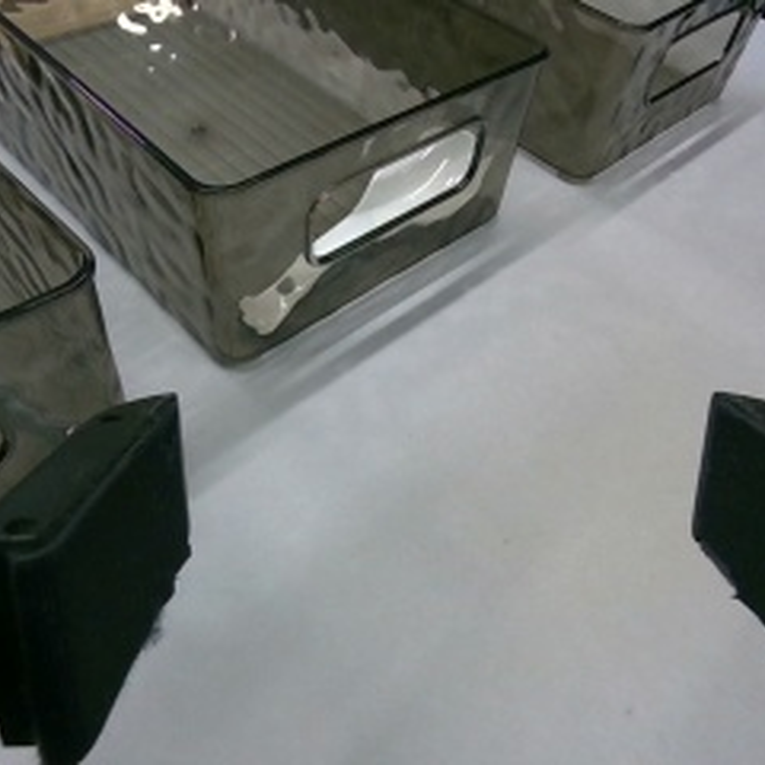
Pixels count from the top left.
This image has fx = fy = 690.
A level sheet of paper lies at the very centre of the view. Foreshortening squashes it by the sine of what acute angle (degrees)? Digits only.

51

